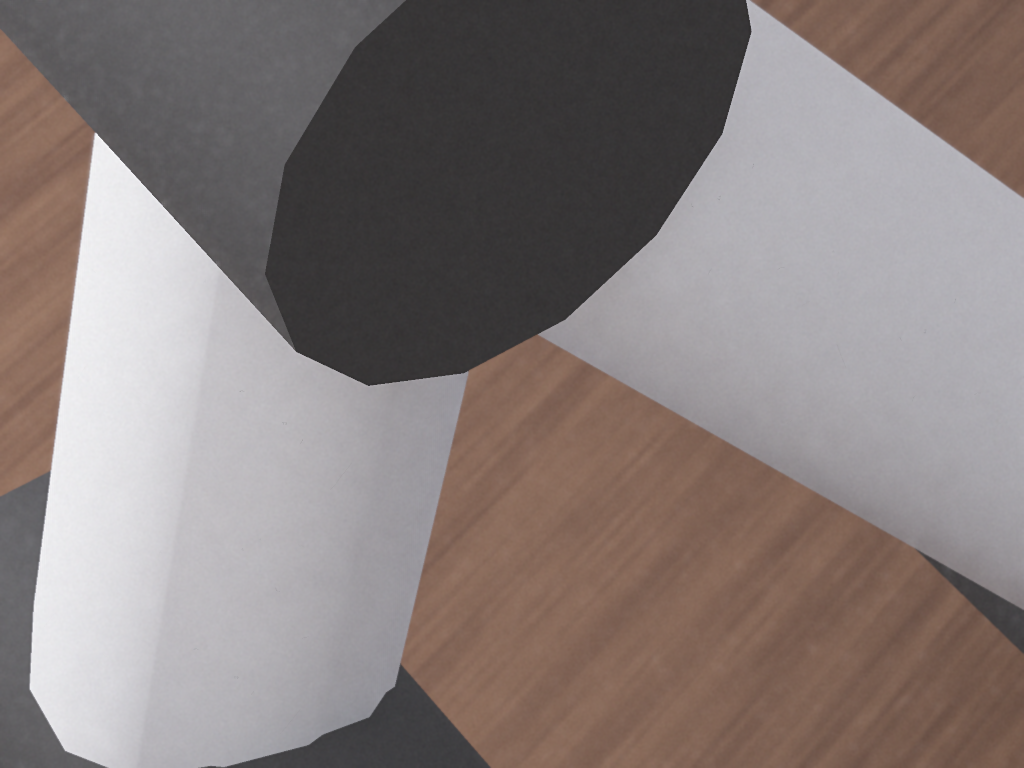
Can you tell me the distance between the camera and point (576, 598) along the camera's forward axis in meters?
0.904

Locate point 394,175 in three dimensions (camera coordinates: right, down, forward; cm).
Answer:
(-2.0, -3.5, 55.1)

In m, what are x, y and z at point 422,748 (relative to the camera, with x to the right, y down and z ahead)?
(-0.019, 0.077, 0.691)

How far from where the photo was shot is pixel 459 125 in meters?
0.553

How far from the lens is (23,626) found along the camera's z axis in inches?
27.86

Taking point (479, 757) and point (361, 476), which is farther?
point (479, 757)

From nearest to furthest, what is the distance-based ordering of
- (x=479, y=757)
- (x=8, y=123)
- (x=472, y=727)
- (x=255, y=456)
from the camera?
(x=255, y=456)
(x=479, y=757)
(x=472, y=727)
(x=8, y=123)

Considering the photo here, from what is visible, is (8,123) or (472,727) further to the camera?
(8,123)

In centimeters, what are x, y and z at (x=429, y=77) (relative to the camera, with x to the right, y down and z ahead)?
(-1.4, -5.1, 54.1)

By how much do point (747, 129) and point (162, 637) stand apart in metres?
0.155

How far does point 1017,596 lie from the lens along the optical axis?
0.756 metres

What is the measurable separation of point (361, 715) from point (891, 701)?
23.5 cm

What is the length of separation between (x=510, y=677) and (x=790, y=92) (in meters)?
0.291

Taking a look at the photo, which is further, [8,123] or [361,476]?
[8,123]

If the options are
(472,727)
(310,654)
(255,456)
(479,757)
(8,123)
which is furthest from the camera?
(8,123)

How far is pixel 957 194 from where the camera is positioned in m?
0.675

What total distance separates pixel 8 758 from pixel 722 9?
239 mm

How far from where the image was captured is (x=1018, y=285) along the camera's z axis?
0.685 metres

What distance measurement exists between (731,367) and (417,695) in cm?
11.7

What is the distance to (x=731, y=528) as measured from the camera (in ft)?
3.025

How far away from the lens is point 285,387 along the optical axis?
0.610 metres

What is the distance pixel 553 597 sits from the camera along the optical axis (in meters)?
0.905

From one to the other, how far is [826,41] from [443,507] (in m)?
0.232
